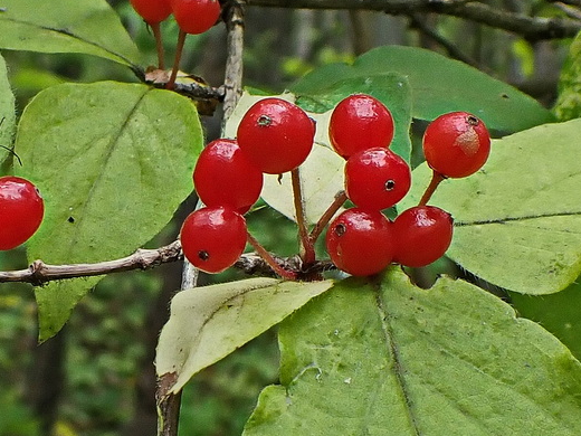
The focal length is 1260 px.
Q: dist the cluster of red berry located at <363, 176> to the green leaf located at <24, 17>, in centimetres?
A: Around 6 centimetres.
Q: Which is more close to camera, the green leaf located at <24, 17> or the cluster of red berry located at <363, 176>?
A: The cluster of red berry.
